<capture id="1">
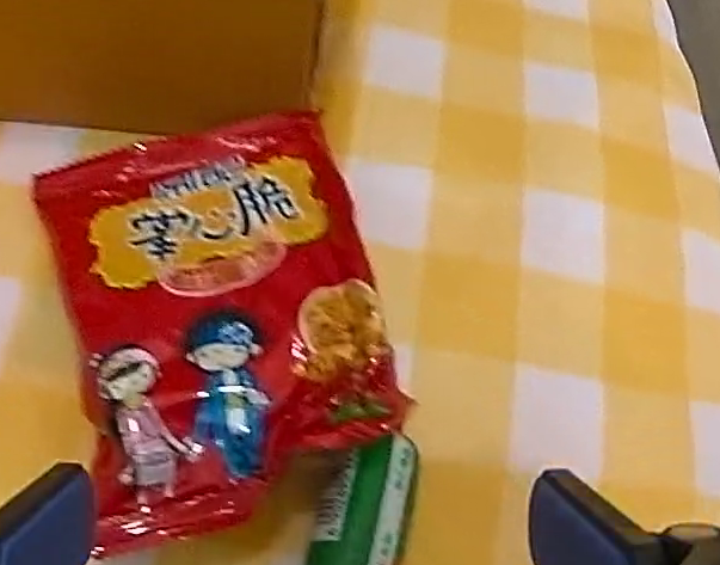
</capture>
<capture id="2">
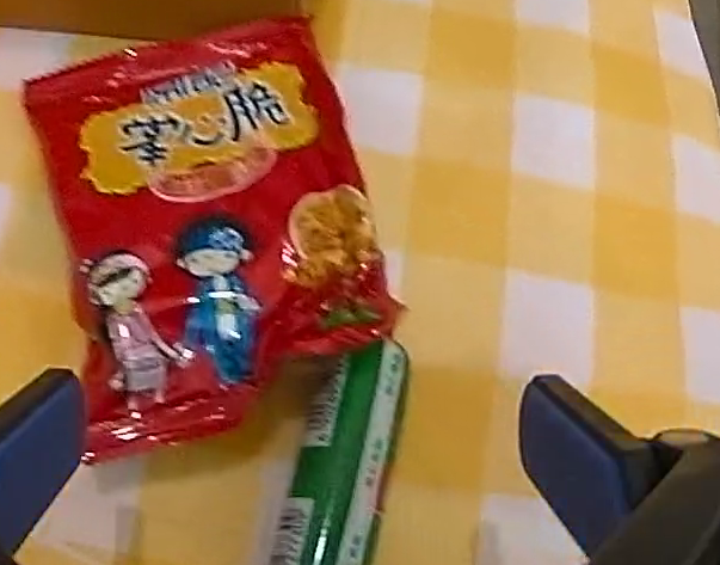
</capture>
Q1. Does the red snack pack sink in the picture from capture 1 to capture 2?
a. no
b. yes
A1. a

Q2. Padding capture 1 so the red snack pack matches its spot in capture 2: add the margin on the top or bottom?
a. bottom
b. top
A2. a

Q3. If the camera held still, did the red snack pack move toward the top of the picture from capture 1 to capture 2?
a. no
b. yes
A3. b

